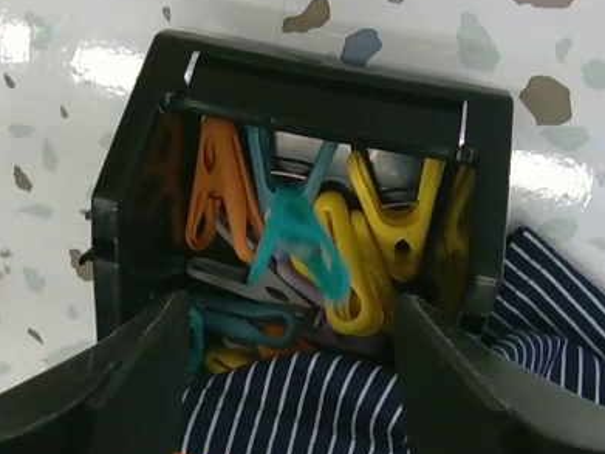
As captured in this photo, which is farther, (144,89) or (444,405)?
(144,89)

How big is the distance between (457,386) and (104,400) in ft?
0.167

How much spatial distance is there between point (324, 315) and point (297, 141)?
0.073 meters

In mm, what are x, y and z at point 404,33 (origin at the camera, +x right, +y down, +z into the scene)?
(37, -70, 221)

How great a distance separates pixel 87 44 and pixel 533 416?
220 millimetres

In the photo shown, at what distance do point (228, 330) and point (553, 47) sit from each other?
0.167m

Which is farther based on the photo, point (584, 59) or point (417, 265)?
point (417, 265)

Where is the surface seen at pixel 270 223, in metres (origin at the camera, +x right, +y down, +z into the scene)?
(-0.013, -0.001, 0.237)

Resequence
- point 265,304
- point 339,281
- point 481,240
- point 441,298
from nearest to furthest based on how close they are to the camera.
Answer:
1. point 481,240
2. point 441,298
3. point 339,281
4. point 265,304

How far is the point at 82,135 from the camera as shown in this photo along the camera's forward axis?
25.6cm

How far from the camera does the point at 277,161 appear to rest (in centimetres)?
24.2

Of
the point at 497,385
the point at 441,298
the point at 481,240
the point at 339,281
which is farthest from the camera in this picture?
the point at 339,281

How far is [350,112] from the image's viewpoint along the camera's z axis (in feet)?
0.643

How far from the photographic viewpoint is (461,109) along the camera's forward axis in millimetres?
195

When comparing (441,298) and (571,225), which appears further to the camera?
(571,225)

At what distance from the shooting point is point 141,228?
0.199 m

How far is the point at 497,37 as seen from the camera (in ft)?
0.713

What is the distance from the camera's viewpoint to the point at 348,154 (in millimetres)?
240

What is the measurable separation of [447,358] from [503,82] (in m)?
0.154

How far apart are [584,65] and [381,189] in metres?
0.085

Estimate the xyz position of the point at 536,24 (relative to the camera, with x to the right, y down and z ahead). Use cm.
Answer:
(8.2, -7.1, 21.3)

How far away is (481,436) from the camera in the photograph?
7.9 centimetres

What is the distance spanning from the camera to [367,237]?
9.48 inches
